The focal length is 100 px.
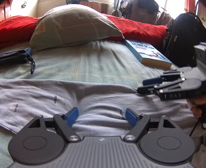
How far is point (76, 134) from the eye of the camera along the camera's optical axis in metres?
0.062

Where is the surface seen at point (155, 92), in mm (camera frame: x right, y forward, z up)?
(104, 166, -9)

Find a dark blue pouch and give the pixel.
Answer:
[14, 58]

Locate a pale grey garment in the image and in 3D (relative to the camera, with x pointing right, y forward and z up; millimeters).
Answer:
[90,93], at (-23, 182, -11)

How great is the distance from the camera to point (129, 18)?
125.9cm

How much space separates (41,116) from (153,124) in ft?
0.392

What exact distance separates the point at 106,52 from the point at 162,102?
27.1 centimetres

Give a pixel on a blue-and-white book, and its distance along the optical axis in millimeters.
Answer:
(147,52), 388 millimeters

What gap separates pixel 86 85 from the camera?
0.192 metres

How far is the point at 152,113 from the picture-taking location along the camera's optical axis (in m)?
0.161

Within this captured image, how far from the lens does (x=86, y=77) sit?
223mm

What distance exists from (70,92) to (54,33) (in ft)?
0.974

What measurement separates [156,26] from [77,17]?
697 mm

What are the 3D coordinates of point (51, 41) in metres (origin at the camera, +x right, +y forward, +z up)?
(-0.202, 0.317, 0.184)

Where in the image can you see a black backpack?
[185,36]

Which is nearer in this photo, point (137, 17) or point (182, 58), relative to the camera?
point (182, 58)

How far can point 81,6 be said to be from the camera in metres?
0.406

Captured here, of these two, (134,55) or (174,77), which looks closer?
(174,77)

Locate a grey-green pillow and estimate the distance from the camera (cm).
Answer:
(74, 25), 33.1 cm

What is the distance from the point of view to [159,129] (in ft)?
0.202

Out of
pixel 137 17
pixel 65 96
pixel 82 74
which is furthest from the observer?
pixel 137 17

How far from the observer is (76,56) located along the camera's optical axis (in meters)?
0.295

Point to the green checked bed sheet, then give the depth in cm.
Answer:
(90,64), 27.0 cm
